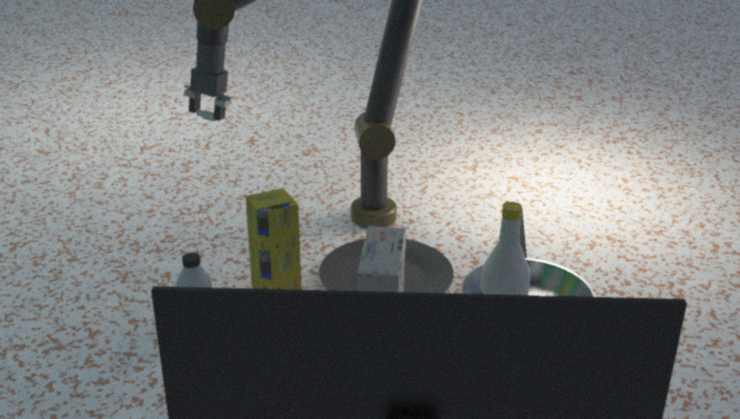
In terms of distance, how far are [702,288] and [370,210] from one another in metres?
0.678

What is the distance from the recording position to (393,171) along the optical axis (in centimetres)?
210.6

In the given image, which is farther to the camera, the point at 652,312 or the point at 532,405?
the point at 532,405

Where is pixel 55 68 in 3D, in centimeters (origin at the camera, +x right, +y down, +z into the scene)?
(-99.4, -44.5, 275.0)

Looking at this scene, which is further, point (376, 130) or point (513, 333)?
point (376, 130)

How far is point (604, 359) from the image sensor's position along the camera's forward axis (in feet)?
2.917

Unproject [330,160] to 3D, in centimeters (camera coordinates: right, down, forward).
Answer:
(-9.9, -12.2, 216.1)

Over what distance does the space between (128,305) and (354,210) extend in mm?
515

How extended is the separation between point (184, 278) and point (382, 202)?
1.768 ft

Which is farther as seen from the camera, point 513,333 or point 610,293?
point 610,293

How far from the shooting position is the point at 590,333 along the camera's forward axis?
87.5 cm

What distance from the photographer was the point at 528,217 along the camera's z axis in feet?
6.250

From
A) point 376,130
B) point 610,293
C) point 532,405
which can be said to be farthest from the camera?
point 376,130

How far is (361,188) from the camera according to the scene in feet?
6.067

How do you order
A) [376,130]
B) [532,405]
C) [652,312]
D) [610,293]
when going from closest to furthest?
[652,312] → [532,405] → [610,293] → [376,130]

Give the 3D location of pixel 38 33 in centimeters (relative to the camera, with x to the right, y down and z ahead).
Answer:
(-117.0, -62.1, 307.5)

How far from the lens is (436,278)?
1.669 metres

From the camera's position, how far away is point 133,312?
1.584 metres

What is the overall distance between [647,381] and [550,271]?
2.480 feet

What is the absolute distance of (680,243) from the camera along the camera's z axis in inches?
71.35

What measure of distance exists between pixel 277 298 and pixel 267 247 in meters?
0.672

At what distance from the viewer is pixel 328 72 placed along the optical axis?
2.735m

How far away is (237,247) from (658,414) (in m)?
1.050
